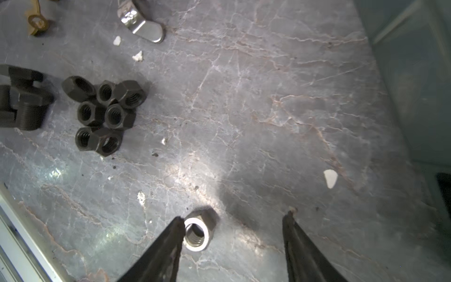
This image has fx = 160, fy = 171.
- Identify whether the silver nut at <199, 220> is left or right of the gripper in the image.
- Hmm, left.
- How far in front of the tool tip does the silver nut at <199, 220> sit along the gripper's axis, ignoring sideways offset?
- 0.019 m more.
